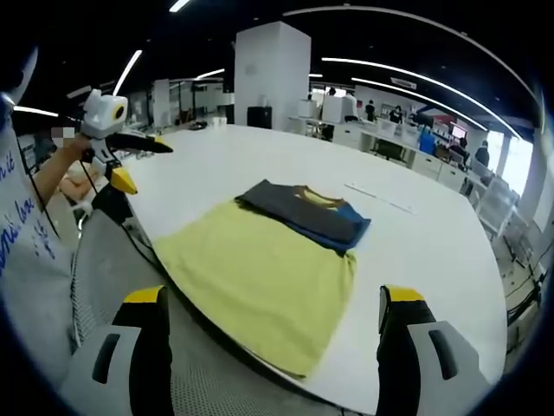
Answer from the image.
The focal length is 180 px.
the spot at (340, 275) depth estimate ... 11.7 inches.
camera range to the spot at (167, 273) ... 11.1 inches.
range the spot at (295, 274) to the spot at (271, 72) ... 123.9 inches.
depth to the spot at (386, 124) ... 73.5 inches.
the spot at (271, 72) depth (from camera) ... 94.6 inches.
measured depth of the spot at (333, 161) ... 32.1 inches.
